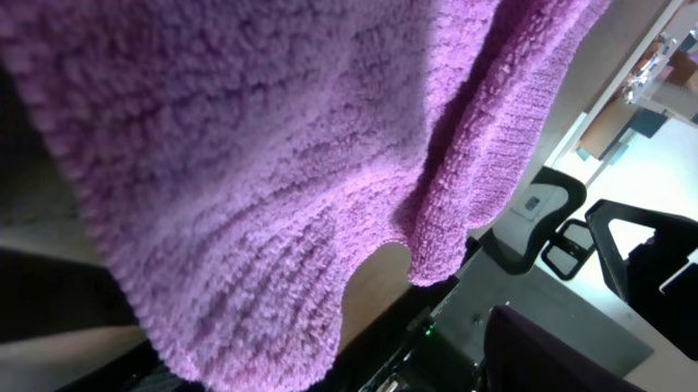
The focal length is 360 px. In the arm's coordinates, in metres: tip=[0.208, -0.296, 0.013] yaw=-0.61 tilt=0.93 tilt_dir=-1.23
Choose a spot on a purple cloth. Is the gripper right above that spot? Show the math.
Purple cloth: at (265, 146)
Going straight down, the gripper lands at: (325, 300)
Error right in the picture ≈ 0.002 m
Error up in the picture ≈ 0.050 m
Picture right, in the arm's axes = (cos(yaw), sin(yaw)) = (cos(-0.61), sin(-0.61)) = (0.820, -0.573)
Picture up, in the arm's axes = (-sin(yaw), cos(yaw)) = (0.573, 0.820)
Move = error right × picture right + error up × picture up = 0.002 × (0.820, -0.573) + 0.050 × (0.573, 0.820) = (0.030, 0.040) m
Goal = tip + move = (0.208, -0.296) + (0.030, 0.040) = (0.238, -0.256) m
Distance to move = √(0.030² + 0.040²) = 0.050 m
Lined up (within 0.02 m)? 0.050 ≥ 0.02, so no
